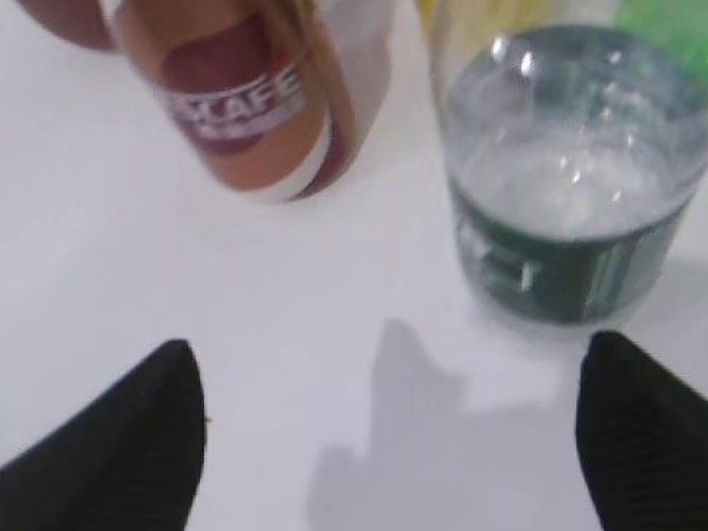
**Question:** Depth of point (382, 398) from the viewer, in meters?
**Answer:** Somewhere near 0.215m.

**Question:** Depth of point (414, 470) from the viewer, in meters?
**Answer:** Somewhere near 0.204m.

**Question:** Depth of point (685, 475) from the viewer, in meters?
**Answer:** Somewhere near 0.079m.

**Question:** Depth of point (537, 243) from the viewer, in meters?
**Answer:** Somewhere near 0.146m.

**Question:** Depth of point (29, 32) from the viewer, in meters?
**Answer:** Somewhere near 0.316m.

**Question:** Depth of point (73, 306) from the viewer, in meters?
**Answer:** Somewhere near 0.255m.

